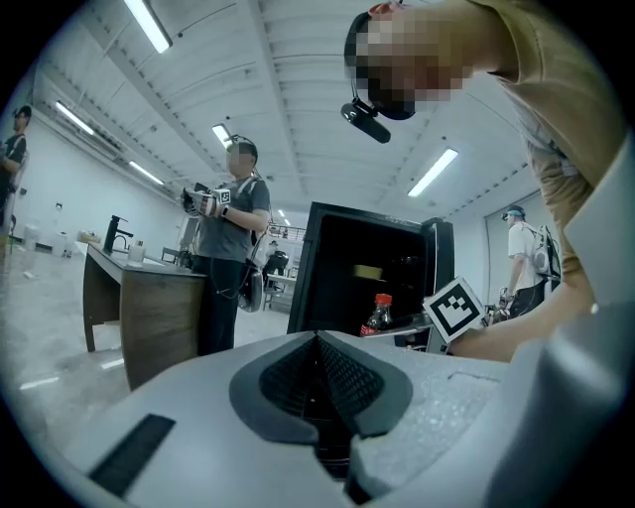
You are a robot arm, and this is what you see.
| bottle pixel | (377,316) |
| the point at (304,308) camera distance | 0.35 m. |
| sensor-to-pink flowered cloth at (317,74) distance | No pink flowered cloth in this image. |
